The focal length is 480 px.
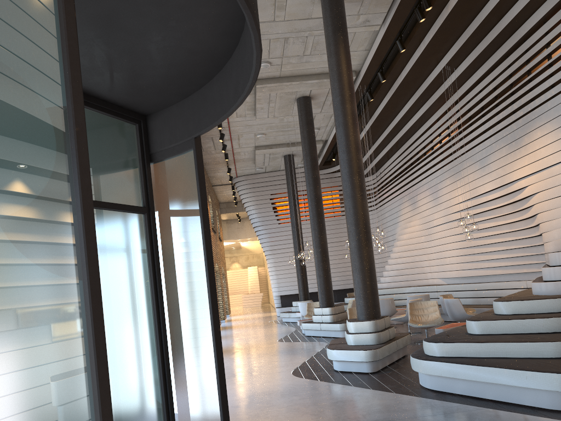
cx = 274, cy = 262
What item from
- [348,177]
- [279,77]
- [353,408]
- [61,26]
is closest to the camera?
[61,26]

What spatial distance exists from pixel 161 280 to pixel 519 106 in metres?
8.05

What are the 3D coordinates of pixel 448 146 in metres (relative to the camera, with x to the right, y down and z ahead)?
(4.31, -2.87, 11.95)

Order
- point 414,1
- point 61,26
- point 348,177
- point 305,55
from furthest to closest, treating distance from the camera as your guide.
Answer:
point 305,55 > point 414,1 > point 348,177 > point 61,26

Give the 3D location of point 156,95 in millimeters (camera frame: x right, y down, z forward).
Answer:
(-768, -1091, 3145)

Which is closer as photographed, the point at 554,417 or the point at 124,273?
the point at 124,273

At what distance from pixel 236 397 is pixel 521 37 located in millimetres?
7721

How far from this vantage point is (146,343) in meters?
3.27

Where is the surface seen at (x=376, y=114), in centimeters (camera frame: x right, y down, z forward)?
(284, -417, 1358)

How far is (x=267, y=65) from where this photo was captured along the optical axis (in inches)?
408

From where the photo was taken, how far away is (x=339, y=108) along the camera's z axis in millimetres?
7648

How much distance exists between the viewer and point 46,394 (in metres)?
0.89

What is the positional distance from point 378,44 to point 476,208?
13.9 feet

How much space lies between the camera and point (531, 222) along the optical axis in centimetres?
931

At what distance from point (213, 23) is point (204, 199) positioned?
1151 millimetres

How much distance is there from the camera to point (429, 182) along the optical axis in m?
13.4

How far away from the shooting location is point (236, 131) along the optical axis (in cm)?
1466

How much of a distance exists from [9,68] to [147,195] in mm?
2558

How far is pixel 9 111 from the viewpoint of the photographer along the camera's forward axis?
2.96 ft

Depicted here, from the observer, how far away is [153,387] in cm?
328

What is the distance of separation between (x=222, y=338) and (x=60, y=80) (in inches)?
528

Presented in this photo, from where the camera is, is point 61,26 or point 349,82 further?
point 349,82

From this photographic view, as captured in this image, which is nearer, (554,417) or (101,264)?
(101,264)
